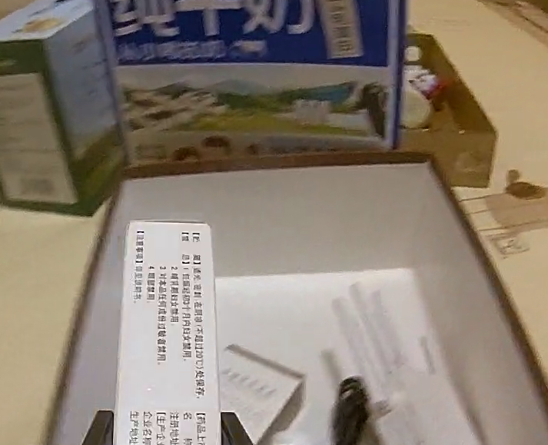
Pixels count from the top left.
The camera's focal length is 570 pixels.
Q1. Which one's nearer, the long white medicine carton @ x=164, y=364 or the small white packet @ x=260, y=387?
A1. long white medicine carton

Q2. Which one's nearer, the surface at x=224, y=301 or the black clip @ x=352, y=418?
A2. black clip @ x=352, y=418

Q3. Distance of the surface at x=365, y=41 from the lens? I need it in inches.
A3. 15.5

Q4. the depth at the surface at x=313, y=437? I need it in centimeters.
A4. 37.0

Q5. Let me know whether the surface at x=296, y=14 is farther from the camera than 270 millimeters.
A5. yes

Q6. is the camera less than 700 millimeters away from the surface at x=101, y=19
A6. yes

